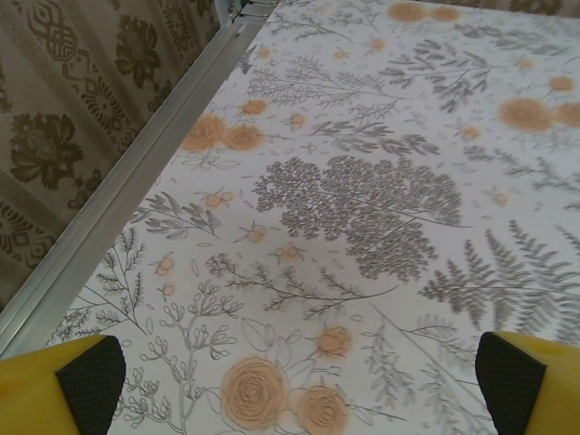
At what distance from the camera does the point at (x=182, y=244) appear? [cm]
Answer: 27 centimeters
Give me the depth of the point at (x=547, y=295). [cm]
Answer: 23 centimeters
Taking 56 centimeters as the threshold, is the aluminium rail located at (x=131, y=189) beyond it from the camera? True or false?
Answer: false
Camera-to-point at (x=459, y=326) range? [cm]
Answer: 22 centimeters
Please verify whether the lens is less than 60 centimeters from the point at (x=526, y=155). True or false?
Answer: true
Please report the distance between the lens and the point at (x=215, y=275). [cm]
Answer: 25 centimeters
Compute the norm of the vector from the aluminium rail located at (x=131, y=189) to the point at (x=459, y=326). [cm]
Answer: 27 centimeters
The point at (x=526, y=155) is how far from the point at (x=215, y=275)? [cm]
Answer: 26 centimeters
